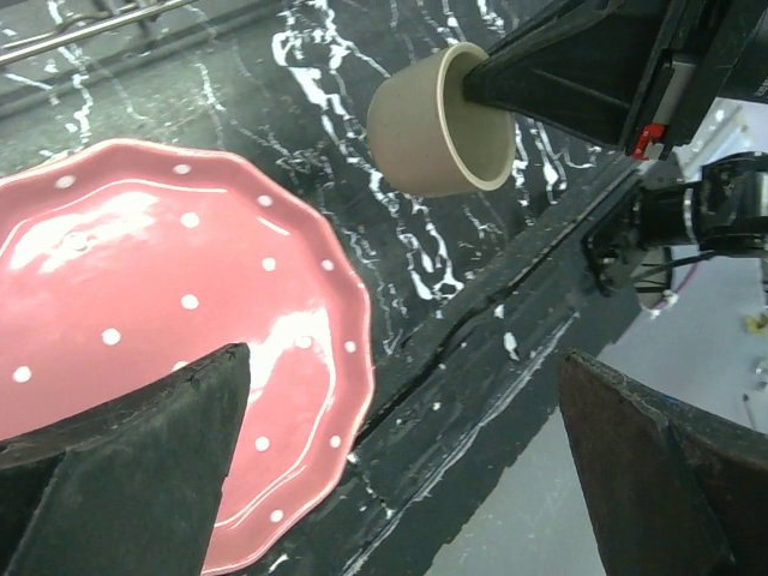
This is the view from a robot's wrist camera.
The approach-axis offset between the TCP and the pink plate at (133, 257) is 7.7 centimetres.
The lateral move that lines the hand up with the pink plate at (133, 257) is 12.1 centimetres to the left.
